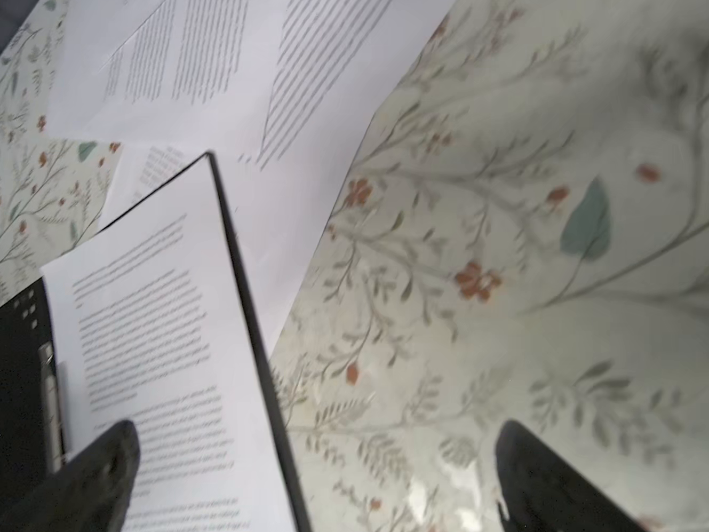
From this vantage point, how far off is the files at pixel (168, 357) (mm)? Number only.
256
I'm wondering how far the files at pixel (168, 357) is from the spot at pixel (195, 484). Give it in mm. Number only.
81
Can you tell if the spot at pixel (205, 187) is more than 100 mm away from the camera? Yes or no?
yes
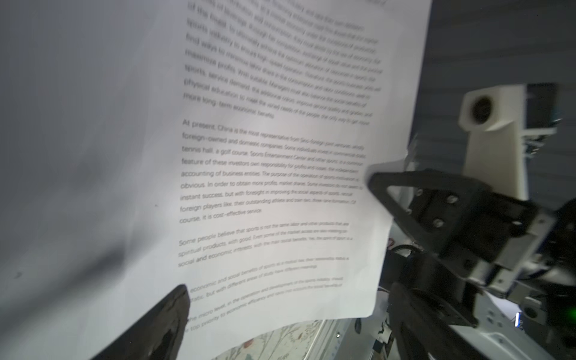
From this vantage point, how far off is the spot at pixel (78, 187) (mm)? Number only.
81
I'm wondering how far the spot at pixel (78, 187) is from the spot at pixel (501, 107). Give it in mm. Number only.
262
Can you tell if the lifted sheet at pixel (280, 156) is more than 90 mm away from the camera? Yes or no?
yes
